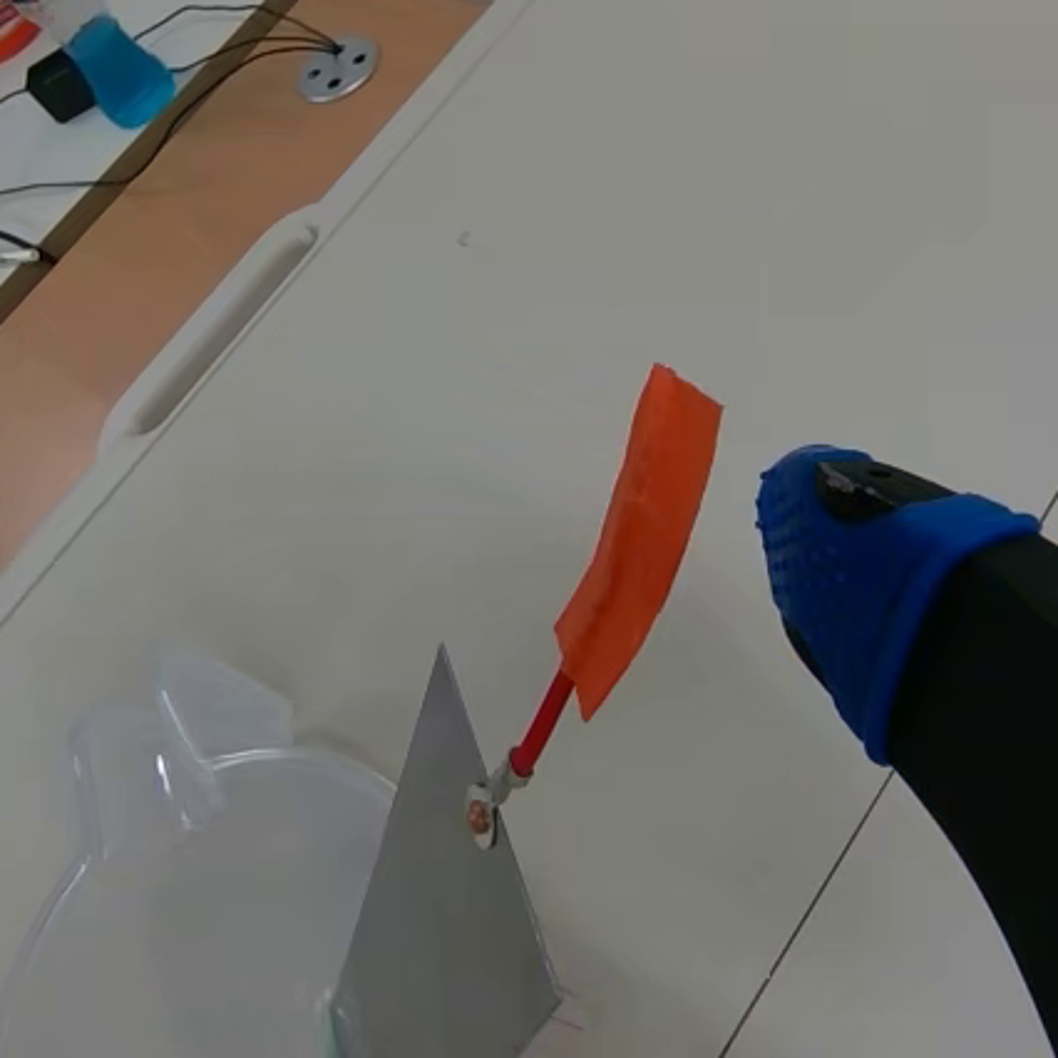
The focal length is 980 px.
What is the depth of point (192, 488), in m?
0.333
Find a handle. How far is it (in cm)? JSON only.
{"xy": [207, 336], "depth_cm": 37.8}
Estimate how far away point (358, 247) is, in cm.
36.1
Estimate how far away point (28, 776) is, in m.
0.299
